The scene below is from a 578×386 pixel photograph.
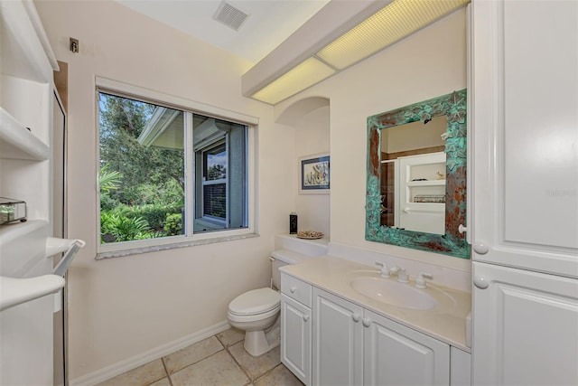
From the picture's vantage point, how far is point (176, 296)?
1940 mm

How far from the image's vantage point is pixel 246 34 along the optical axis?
6.48 feet

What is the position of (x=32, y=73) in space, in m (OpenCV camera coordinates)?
(-0.78, -0.36, 0.68)

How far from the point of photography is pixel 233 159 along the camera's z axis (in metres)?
2.50

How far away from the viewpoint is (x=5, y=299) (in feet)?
1.06

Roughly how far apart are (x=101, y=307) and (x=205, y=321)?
0.83 m

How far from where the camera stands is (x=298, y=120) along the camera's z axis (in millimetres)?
2711

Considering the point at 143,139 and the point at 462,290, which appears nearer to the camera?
the point at 462,290

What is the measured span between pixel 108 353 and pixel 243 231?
4.53 ft

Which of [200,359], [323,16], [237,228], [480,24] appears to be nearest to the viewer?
[480,24]

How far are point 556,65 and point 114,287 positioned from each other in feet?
8.37

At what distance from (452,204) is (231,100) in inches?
81.9

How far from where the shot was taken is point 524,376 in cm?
71

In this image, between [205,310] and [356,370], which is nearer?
[356,370]

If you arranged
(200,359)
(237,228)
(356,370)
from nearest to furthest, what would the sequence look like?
1. (356,370)
2. (200,359)
3. (237,228)

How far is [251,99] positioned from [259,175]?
82cm

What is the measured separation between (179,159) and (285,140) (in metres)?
1.21

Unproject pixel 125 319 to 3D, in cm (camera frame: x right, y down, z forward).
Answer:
(-124, 96, 171)

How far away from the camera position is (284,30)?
75.1 inches

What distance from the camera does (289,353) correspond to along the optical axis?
5.17 ft

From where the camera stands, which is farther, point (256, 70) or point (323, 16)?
point (256, 70)

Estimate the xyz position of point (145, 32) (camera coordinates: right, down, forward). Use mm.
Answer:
(-1142, -1283, 1789)

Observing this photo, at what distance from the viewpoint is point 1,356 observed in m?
0.40
